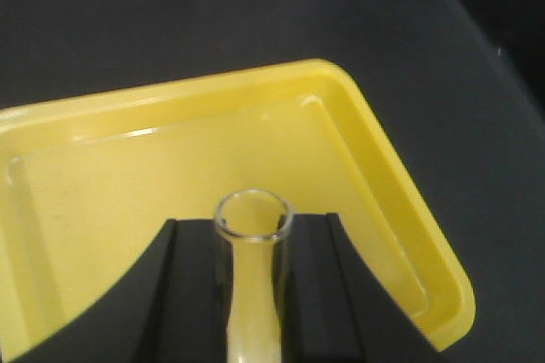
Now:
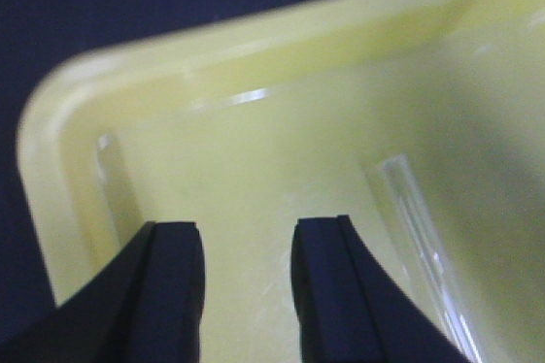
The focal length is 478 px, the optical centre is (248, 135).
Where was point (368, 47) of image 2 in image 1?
[190, 111]
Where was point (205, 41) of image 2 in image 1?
[83, 101]
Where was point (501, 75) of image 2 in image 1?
[276, 132]
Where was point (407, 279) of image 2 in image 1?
hidden
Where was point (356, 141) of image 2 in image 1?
[182, 167]
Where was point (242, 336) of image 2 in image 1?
[99, 282]
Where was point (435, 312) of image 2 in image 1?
hidden
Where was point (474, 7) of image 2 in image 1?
[254, 90]
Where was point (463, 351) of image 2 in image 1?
hidden
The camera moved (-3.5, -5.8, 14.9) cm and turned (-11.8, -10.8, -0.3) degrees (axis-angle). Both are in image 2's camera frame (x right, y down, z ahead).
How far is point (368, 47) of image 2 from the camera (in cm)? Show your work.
In image 1: (190, 111)
Lens distortion: small
Without the rotation = (190, 111) rotated by (11.8, 10.8, 0.3) degrees = (281, 10)
Parallax in x = 281 - 368 = -87 px
Pixels from centre = 281 - 248 = 33 px
Depth = (focal length × move right - pixels from centre × move ahead) / parallax = (478 × (-3.5) - 33 × 14.9) / (-87) = (-1673 - 491.7) / (-87) = -2164.7 / (-87) = 24.9 cm
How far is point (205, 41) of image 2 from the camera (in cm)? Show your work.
In image 1: (83, 101)
Lens distortion: small
Without the rotation = (83, 101) rotated by (11.8, 10.8, 0.3) degrees = (175, 2)
Parallax in y = 2 - 41 = -39 px
Pixels from centre = 2 - 135 = -133 px
Depth = (focal length × move down - pixels from centre × move ahead) / parallax = (478 × (-5.8) - (-133) × 14.9) / (-39) = (-2772.4 - (-1981.7)) / (-39) = -790.7 / (-39) = 20.3 cm
